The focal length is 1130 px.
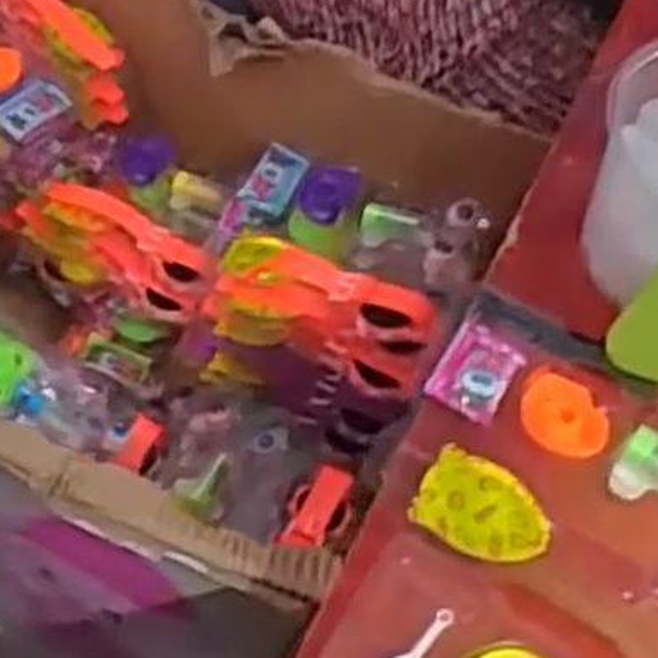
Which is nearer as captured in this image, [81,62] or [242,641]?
[242,641]

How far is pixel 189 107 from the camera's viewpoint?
2.731 feet

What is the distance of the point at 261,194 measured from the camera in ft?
2.547

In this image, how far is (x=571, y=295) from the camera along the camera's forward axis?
2.033 ft

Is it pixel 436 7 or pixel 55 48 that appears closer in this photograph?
pixel 55 48

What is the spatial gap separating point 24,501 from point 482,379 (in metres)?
0.228

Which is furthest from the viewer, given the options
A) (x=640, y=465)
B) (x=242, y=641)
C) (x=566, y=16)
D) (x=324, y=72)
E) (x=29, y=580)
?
(x=566, y=16)

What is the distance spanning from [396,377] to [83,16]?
0.352m

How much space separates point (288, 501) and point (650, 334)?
0.985 ft

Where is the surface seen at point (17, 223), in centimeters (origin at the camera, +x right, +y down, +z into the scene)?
(-23.2, -7.9, 81.6)

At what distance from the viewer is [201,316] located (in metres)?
0.759

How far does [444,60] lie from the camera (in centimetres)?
92.4

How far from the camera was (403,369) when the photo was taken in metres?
0.722

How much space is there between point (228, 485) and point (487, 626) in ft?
1.061

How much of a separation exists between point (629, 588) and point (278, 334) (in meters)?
0.317

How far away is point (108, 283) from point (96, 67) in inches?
6.30

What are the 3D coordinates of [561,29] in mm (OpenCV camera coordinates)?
(187, -246, 960)

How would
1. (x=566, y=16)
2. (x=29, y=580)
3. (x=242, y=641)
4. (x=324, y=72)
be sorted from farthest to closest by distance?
(x=566, y=16) > (x=324, y=72) > (x=29, y=580) > (x=242, y=641)

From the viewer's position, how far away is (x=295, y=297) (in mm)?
723

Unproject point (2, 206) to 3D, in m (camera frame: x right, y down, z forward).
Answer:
(-0.243, -0.092, 0.814)

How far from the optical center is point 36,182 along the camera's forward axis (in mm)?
780

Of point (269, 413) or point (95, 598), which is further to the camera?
point (269, 413)

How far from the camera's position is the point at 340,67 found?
74.0 cm
